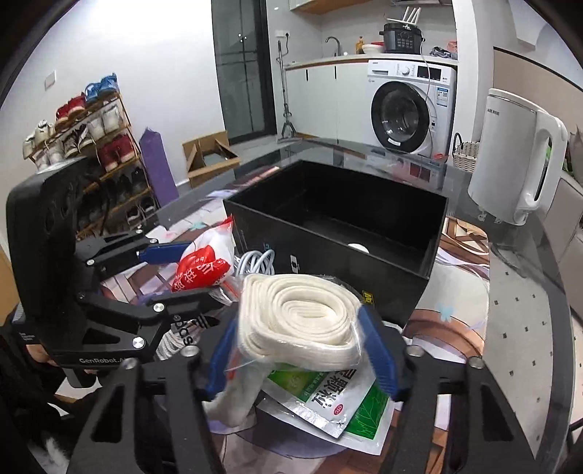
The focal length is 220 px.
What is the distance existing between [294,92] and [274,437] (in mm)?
2563

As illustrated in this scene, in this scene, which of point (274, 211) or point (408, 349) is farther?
point (274, 211)

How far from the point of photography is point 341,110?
1606 mm

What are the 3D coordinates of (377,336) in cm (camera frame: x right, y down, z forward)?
(3.2, 3.5, 8.5)

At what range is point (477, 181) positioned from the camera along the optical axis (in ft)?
1.012

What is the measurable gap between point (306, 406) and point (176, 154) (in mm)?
1660

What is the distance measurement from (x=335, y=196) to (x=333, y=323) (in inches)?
7.32

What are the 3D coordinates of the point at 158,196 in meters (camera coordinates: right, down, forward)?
(-0.861, -0.335, 1.109)

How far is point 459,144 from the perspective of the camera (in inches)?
34.41

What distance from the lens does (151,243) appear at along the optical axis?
163 millimetres

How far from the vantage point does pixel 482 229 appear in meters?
0.259

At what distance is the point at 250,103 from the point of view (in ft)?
6.374

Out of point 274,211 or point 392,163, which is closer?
point 274,211

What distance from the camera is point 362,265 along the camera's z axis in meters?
0.141

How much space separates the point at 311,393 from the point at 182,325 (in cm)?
11.2

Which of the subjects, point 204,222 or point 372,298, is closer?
point 372,298

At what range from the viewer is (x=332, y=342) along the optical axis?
0.332 feet

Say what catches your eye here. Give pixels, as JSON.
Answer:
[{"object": "black open box", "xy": [339, 233]}, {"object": "grey coiled cable", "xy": [257, 261]}]
